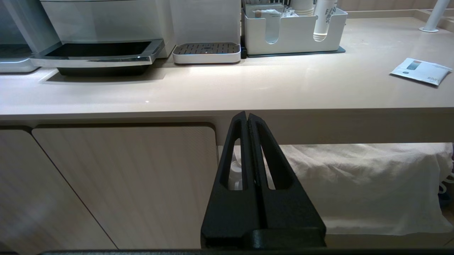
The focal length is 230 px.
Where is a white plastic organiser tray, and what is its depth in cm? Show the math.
Position in the image: (295, 41)
Endpoints: (295, 17), (295, 52)
Size in the image = 52 - 17 = 35 px
True size: about 9.5 cm
Distance from the camera = focal length * true size / size in the image = 230 * 9.5 / 35 = 62.4 cm
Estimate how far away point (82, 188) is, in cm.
63.0
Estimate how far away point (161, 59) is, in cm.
67.5
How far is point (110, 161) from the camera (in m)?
0.55
